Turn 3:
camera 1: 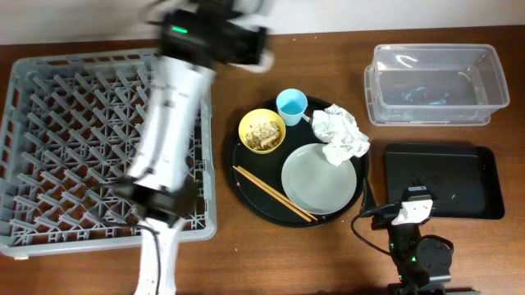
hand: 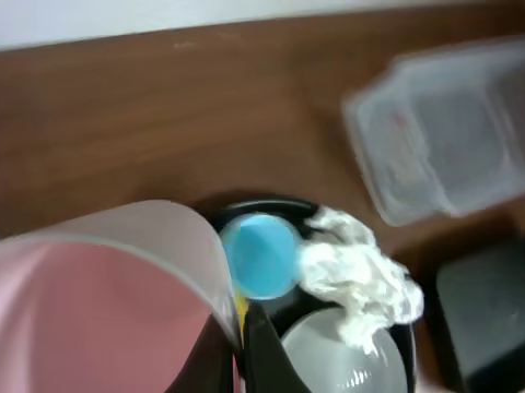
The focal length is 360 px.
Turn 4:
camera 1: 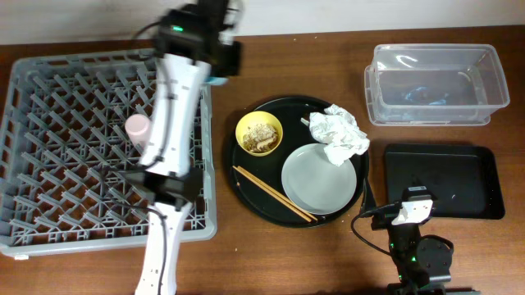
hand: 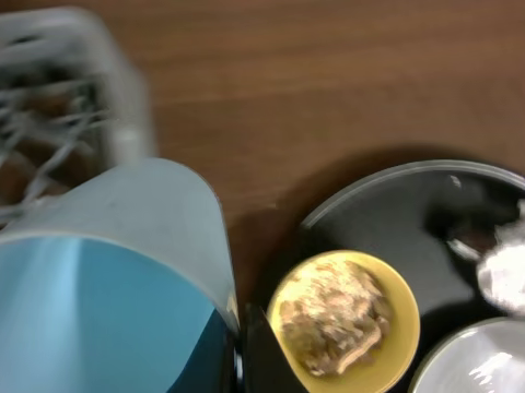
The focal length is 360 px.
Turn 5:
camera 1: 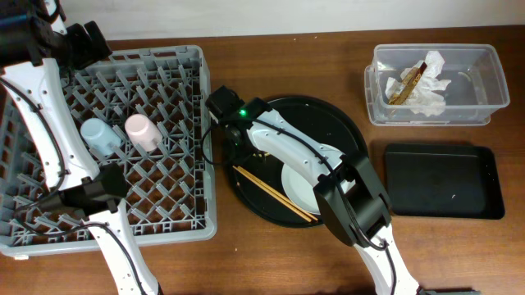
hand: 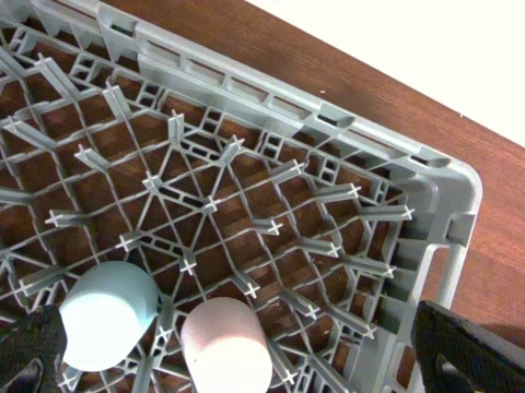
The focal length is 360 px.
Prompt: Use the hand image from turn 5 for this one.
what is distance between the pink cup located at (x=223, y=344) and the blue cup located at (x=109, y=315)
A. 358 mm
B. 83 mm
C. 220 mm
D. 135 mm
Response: B

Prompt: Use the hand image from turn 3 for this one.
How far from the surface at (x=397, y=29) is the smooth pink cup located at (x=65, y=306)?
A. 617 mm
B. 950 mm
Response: A

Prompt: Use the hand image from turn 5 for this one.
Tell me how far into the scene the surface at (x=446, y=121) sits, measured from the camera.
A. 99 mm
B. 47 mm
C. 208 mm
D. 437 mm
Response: D

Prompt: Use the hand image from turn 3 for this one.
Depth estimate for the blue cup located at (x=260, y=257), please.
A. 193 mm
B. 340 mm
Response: B

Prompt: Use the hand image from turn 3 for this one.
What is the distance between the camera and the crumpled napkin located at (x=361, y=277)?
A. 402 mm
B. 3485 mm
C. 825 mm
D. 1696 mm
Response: A

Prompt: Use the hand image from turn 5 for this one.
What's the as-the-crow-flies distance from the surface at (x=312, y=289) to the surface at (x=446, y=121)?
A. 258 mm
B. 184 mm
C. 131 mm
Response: A

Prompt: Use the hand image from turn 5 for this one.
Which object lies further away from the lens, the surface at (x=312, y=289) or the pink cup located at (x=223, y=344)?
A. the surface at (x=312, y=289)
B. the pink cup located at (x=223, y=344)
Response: A

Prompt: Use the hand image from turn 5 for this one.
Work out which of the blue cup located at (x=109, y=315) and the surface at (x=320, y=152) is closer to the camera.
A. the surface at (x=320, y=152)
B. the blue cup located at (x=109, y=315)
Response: B

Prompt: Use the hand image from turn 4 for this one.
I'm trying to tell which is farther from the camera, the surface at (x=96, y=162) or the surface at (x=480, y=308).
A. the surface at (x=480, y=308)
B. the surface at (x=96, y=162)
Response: A

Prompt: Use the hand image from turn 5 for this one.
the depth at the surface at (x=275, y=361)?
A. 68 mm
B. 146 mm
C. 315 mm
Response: C

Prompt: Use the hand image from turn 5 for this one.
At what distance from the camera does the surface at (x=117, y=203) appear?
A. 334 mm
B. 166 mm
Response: A

